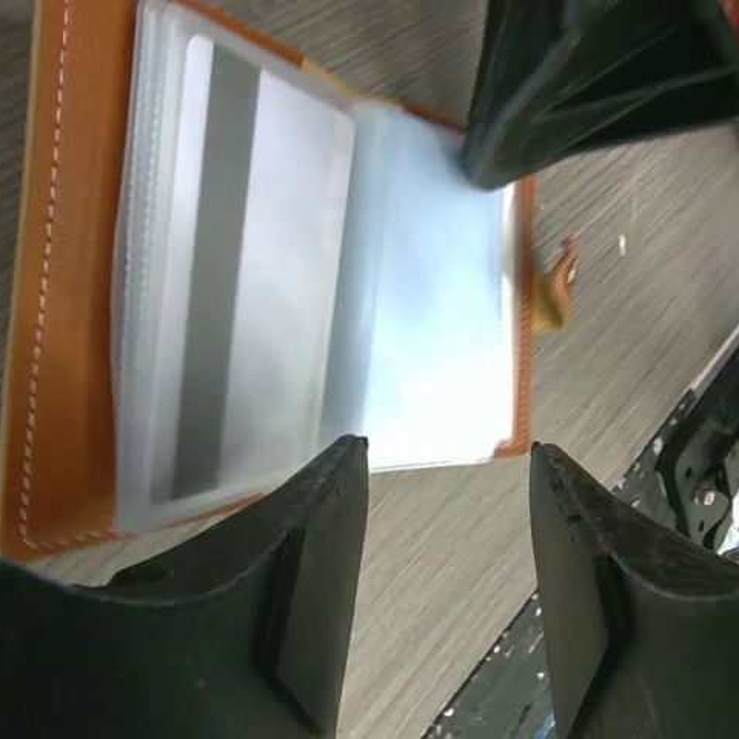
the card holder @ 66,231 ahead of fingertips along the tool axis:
12 millimetres
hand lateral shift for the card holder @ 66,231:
Left: 66 millimetres
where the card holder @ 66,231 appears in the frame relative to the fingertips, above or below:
Above
